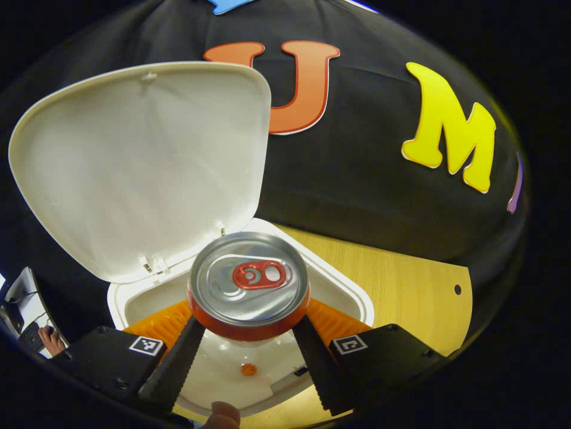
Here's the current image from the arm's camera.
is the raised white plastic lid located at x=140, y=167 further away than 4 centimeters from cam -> yes
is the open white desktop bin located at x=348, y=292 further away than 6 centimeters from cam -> yes
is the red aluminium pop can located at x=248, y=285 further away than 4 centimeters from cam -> yes
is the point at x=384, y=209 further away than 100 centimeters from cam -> no
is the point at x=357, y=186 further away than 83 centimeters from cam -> no
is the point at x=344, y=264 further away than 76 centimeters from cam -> no
